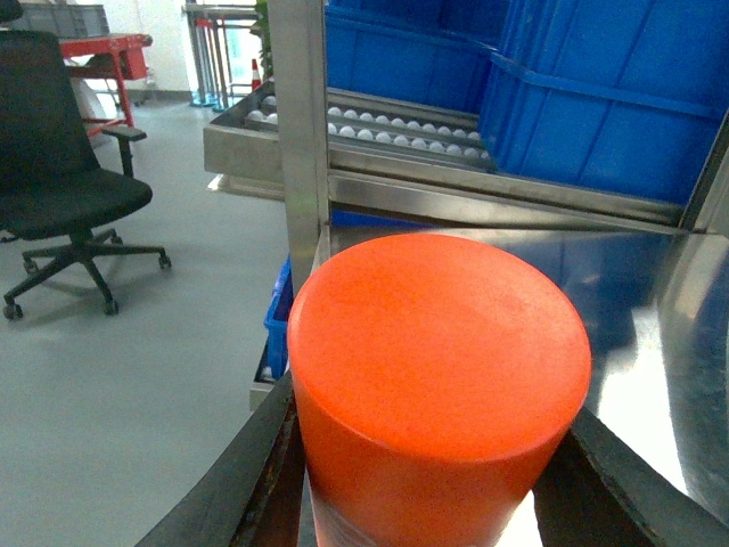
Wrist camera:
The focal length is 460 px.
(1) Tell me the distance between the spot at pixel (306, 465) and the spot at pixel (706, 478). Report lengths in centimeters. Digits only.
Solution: 38.1
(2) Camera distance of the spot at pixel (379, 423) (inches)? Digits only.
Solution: 2.3
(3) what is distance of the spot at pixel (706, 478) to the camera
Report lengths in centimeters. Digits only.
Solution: 33.6
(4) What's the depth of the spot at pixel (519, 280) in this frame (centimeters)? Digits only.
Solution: 7.4
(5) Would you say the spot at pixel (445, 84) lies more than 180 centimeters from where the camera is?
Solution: no
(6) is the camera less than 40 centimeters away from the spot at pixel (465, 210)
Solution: no
